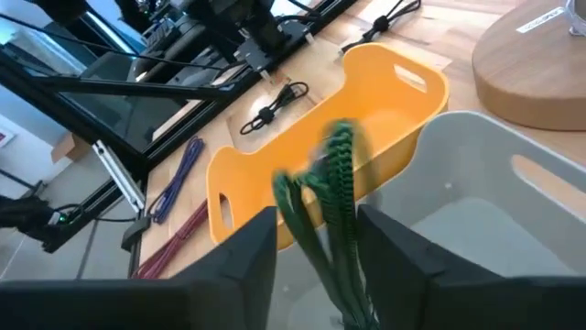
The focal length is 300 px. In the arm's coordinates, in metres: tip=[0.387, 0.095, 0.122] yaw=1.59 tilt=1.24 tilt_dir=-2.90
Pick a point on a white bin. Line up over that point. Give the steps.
White bin: at (459, 196)
Where the gripper would land: (319, 217)
Gap right in the picture ≈ 0.053 m
Gap up in the picture ≈ 0.073 m
Picture right, in the arm's axes = (cos(yaw), sin(yaw)) = (cos(1.59), sin(1.59)) = (-0.019, 1.000)
Picture up, in the arm's axes = (-sin(yaw), cos(yaw)) = (-1.000, -0.019)
Move = gap right × picture right + gap up × picture up = 0.053 × (-0.019, 1.000) + 0.073 × (-1.000, -0.019) = (-0.074, 0.052) m
Target = tip + move = (0.387, 0.095) + (-0.074, 0.052) = (0.313, 0.147) m
Distance to move = √((-0.074)² + 0.052²) = 0.090 m
Lined up to begin with (within 0.02 m)? 0.090 ≥ 0.02, so no
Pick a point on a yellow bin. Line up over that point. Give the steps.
Yellow bin: at (391, 105)
Where the gripper would land: (319, 217)
Gap right in the picture ≈ 0.037 m
Gap up in the picture ≈ 0.193 m
Picture right, in the arm's axes = (cos(yaw), sin(yaw)) = (cos(1.59), sin(1.59)) = (-0.019, 1.000)
Picture up, in the arm's axes = (-sin(yaw), cos(yaw)) = (-1.000, -0.019)
Move = gap right × picture right + gap up × picture up = 0.037 × (-0.019, 1.000) + 0.193 × (-1.000, -0.019) = (-0.194, 0.033) m
Target = tip + move = (0.387, 0.095) + (-0.194, 0.033) = (0.193, 0.128) m
Distance to move = √((-0.194)² + 0.033²) = 0.197 m
Lined up to begin with (within 0.02 m)? 0.197 ≥ 0.02, so no
